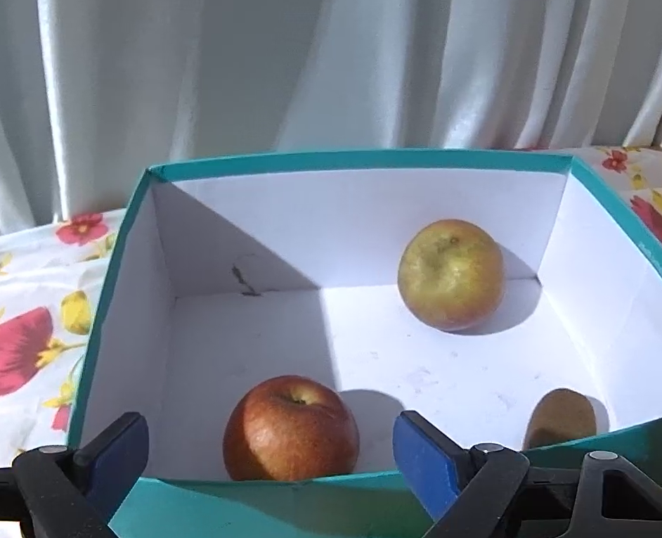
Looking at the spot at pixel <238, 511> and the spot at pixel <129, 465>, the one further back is the spot at pixel <238, 511>.
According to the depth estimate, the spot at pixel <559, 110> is 53.3 cm from the camera.
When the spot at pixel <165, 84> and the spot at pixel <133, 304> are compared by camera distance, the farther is the spot at pixel <165, 84>.
